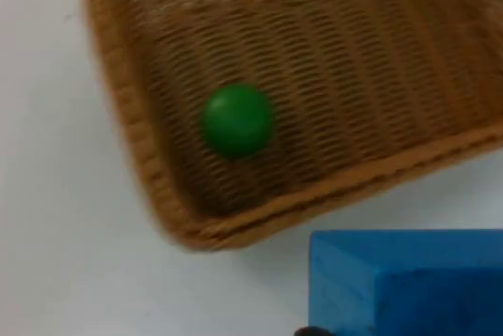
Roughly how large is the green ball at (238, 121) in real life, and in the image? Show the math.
Physical size ≈ 4.3 cm
Opposite edges: (238, 84), (238, 156)
Size in the image = 156 - 84 = 72 px
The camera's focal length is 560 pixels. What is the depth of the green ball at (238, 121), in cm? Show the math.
Depth = focal length · physical size / size in the image = 560 · 4.3 / 72 = 33.4 cm
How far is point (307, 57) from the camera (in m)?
0.39
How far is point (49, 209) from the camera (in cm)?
35.4
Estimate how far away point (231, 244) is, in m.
0.29
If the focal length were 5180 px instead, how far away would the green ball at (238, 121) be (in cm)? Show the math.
Depth = focal length · physical size / size in the image = 5180 · 4.3 / 72 = 309.4 cm
